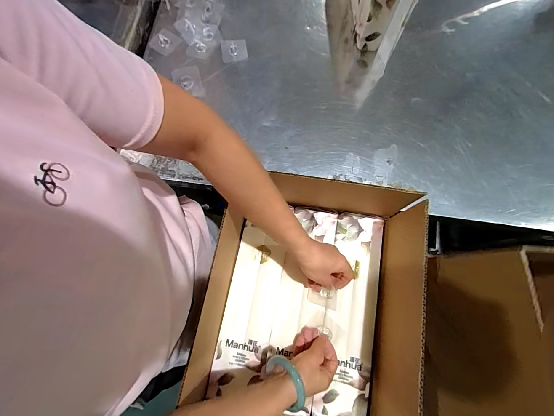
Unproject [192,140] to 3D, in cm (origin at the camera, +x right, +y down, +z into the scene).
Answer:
(-8.9, -7.1, 26.8)

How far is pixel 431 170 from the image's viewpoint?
1.622 feet

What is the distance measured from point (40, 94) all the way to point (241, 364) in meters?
0.433

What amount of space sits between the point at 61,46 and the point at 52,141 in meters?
0.065

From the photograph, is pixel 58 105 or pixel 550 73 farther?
pixel 550 73

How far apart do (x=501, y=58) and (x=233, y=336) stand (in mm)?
804

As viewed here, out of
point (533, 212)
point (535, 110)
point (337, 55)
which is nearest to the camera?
point (533, 212)

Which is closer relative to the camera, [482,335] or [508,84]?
[482,335]

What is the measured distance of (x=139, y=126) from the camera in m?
0.214

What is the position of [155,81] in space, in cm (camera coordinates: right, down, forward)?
(-10.6, -11.0, 22.2)

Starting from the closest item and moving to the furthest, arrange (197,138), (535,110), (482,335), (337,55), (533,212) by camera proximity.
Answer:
(197,138), (482,335), (533,212), (535,110), (337,55)

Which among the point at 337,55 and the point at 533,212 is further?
the point at 337,55

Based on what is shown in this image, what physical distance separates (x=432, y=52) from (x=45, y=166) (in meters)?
0.708

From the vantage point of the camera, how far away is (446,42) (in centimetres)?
56.7

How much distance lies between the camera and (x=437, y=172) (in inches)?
19.47

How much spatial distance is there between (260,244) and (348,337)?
0.722 feet

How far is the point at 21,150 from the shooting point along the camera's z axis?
14.1 centimetres

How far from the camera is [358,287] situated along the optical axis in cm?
46.2

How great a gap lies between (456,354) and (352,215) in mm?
285

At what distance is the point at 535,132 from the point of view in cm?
52.2

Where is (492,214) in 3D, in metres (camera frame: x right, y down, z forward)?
(0.399, 0.013, 0.472)

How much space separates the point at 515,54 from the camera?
0.564 m

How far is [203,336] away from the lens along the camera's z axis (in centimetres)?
35.8
